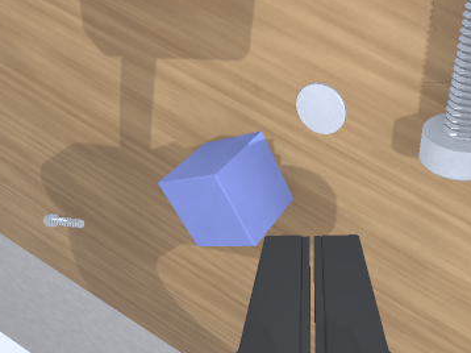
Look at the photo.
Q1. Would the block remain out ahead of the end effector after it moves 22 centimetres forward?
A1. No.

Q2. Would the bolt seen at 62,220 remain out ahead of the end effector after it moves 20 centimetres forward?
A2. Yes.

Q3. Would the coin remain out ahead of the end effector after it moves 6 centimetres forward?
A3. Yes.

Q4. Would the surface at 272,195 remain out ahead of the end effector after it moves 7 centimetres forward?
A4. Yes.

Q5. Lateral shift needed to align the end effector with the block? Say it as you would aloud.
A5. Left: four centimetres.

Q6. left or right of the jaws: the bolt seen at 62,220
A6. Left.

